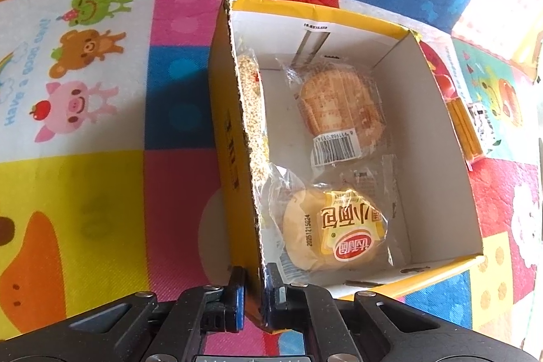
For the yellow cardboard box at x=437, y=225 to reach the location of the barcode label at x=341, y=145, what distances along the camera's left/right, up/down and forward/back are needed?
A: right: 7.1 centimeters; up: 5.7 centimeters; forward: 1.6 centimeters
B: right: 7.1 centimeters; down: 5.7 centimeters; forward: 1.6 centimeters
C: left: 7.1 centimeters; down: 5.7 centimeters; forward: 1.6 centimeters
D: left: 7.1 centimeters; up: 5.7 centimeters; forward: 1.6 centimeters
D

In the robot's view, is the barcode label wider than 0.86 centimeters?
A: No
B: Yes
B

